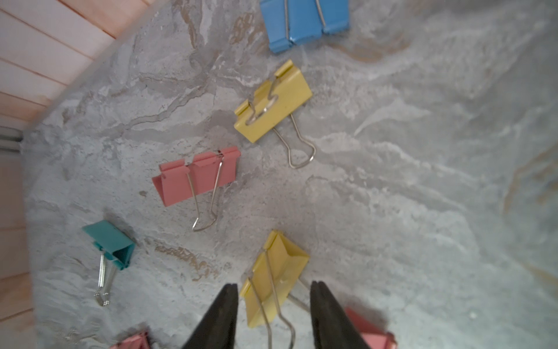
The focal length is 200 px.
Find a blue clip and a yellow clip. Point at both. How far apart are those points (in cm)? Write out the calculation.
Blue clip: at (111, 241), depth ≈ 18.1 cm
Yellow clip: at (260, 117), depth ≈ 12.2 cm
Gap across the image ≈ 16.8 cm
Depth gap = 18.1 - 12.2 = 5.9 cm
Distance = √(gap across the image² + depth gap²) = √(16.8² + 5.9²) = 17.8 cm
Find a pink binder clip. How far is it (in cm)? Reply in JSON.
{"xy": [183, 181], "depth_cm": 11.5}
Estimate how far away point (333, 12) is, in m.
0.111
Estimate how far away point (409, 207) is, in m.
0.103
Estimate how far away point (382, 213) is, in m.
0.108
